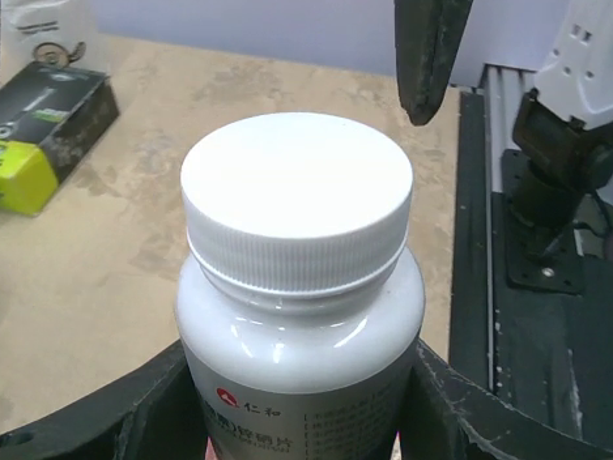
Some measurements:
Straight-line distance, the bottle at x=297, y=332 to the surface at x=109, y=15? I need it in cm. 84.9 cm
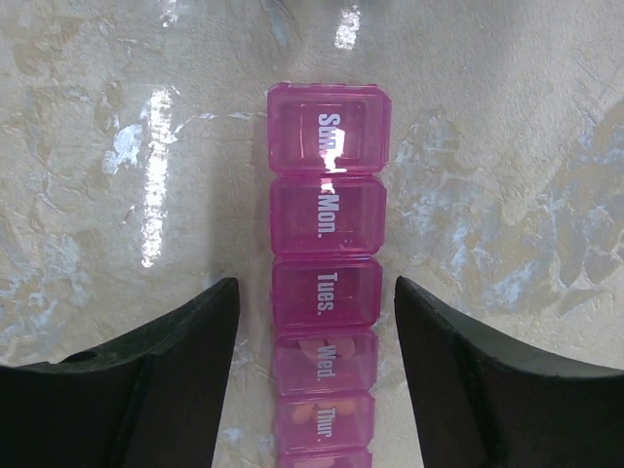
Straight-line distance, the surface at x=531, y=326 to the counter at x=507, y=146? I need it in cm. 8.7 cm
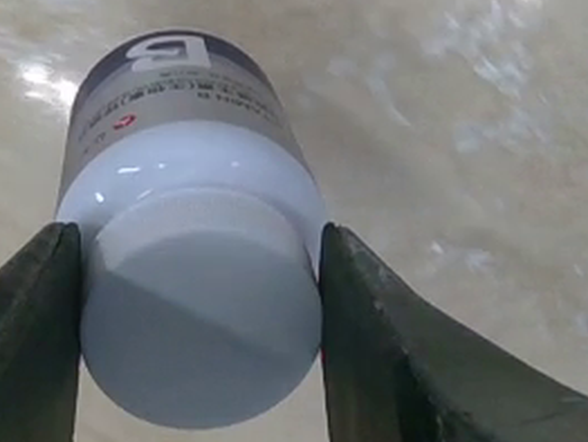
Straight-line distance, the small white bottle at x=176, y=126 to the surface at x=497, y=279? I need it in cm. 15.5 cm
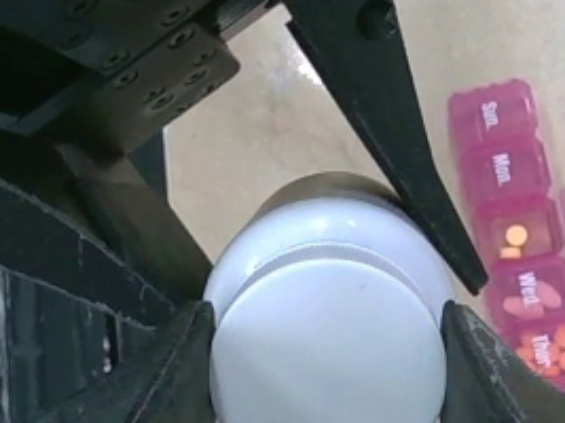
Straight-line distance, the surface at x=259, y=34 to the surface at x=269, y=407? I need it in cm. 34.6 cm
